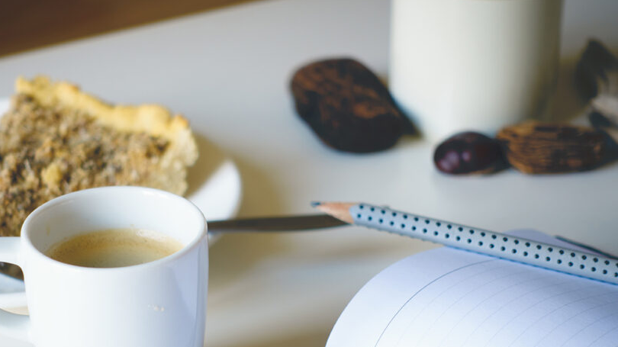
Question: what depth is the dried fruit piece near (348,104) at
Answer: 49.6 centimeters, roughly.

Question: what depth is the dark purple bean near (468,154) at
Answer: 47.4 centimeters, roughly.

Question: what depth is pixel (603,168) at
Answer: 47.7 centimeters, roughly.

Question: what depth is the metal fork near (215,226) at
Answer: 40.4 centimeters, roughly.

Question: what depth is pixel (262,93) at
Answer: 56.5 centimeters, roughly.

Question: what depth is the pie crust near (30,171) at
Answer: 42.8 centimeters, roughly.

